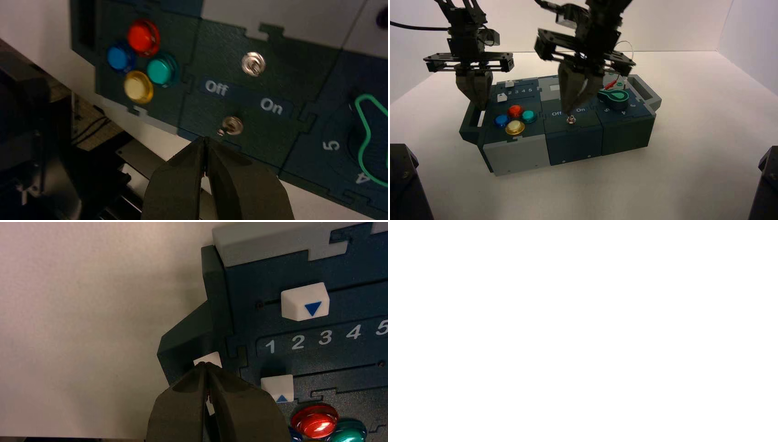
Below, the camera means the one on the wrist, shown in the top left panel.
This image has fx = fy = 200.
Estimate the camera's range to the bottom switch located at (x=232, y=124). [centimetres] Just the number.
16.8
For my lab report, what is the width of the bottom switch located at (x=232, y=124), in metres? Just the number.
0.019
